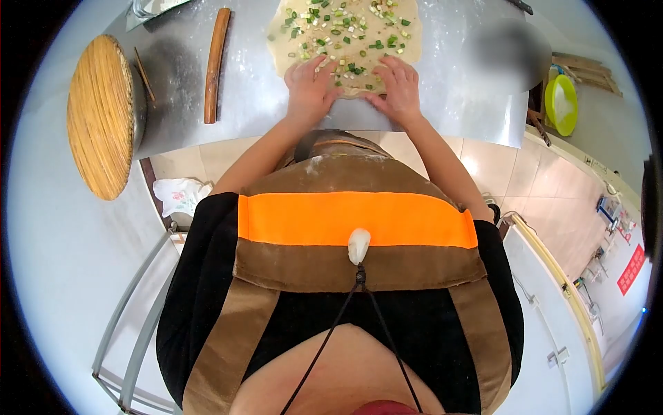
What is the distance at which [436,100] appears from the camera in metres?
0.401

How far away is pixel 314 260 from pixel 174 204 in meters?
1.791

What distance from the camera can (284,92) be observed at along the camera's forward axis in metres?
0.408

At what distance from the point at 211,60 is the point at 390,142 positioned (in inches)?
42.66

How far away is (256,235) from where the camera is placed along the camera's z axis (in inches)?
6.85

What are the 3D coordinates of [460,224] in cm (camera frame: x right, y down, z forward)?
(13.5, 1.6, 19.6)

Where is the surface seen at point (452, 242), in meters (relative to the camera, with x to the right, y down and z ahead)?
(0.117, 0.033, 0.183)

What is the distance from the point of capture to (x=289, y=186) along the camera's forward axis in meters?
0.208

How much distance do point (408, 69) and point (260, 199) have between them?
0.340m

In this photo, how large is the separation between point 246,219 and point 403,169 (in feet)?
0.562

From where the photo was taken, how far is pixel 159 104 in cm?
38.7

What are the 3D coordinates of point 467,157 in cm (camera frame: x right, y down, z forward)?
(95.3, -36.0, 125.5)

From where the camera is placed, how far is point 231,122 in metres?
0.431

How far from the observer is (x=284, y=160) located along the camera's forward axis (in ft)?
1.092

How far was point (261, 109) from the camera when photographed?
42.0 cm

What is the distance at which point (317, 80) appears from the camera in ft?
1.093
